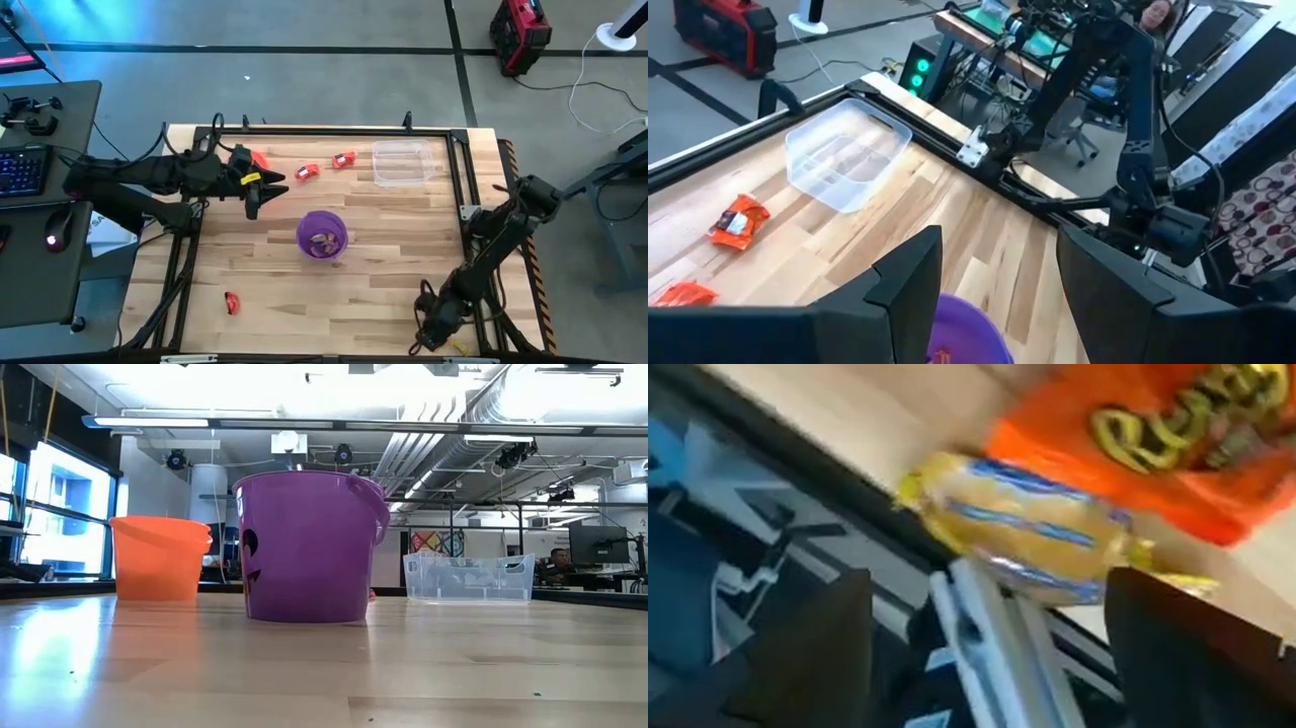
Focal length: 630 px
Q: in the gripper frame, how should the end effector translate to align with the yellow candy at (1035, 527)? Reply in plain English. 0.9 cm right and 0.1 cm up in the gripper's own frame.
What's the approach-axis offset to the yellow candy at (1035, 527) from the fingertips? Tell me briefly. Estimated 2.8 cm.
